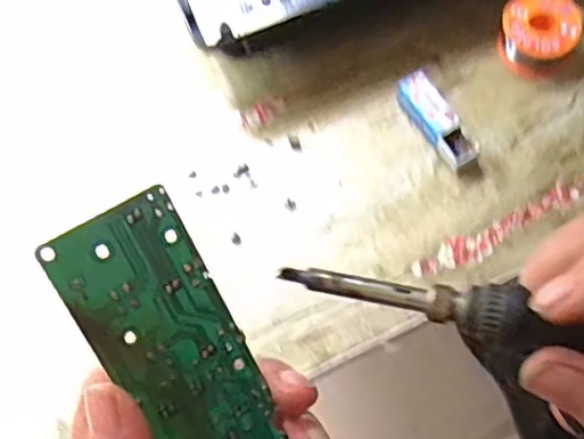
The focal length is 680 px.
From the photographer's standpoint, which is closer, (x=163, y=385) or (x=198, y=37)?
(x=163, y=385)

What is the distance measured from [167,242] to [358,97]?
299 millimetres

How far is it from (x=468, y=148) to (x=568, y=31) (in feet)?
0.373

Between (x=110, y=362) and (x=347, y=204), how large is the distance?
0.860 feet

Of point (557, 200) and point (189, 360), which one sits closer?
point (189, 360)

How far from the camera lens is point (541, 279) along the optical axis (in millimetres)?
216

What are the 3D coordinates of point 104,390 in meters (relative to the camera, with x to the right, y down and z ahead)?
(-0.061, 0.056, 0.225)

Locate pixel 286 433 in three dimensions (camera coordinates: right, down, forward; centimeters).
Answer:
(-0.2, 8.4, 26.4)

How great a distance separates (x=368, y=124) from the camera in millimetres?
491

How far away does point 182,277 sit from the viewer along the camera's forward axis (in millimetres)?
240

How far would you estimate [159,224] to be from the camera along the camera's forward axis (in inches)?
9.24

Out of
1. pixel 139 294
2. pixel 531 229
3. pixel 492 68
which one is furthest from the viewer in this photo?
pixel 492 68

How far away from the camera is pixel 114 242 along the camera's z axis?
0.228 m

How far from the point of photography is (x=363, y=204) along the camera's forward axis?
46.5 centimetres

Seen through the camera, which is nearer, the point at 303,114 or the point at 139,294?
the point at 139,294

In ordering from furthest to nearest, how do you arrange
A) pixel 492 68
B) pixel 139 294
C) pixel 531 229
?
pixel 492 68, pixel 531 229, pixel 139 294

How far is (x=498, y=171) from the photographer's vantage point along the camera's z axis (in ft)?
1.506

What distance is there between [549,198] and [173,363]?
0.996 feet

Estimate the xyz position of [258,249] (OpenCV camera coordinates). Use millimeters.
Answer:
(-22, 20, 461)

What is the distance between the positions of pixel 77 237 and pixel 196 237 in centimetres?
24.0

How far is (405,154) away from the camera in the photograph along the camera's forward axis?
1.563 feet

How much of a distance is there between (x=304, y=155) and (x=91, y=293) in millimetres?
279

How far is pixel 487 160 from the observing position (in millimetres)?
463
